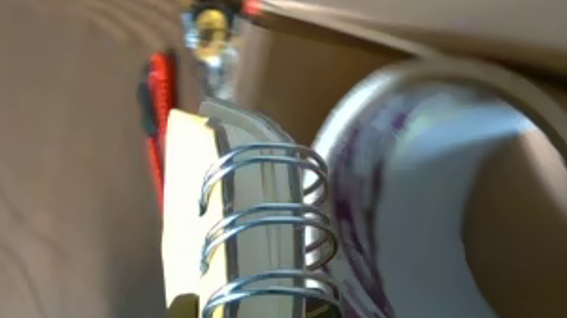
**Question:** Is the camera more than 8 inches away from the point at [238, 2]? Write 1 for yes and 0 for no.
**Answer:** 1

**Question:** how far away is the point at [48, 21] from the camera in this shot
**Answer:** 21.3 inches.

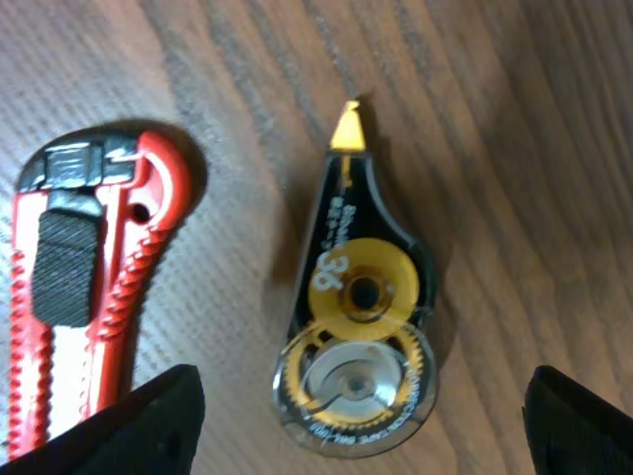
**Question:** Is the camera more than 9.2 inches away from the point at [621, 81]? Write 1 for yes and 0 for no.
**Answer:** 0

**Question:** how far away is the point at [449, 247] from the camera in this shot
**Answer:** 4.8 inches.

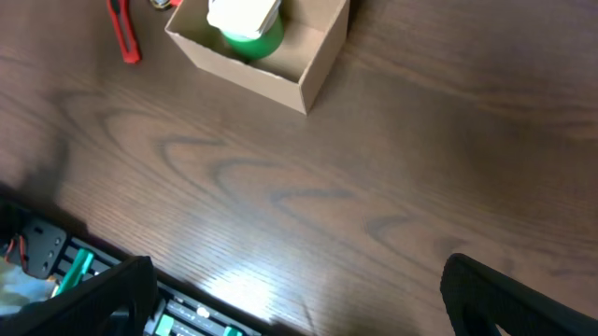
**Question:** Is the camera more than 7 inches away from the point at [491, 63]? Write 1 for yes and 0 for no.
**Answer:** 1

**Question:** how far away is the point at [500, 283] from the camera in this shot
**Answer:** 2.8 inches.

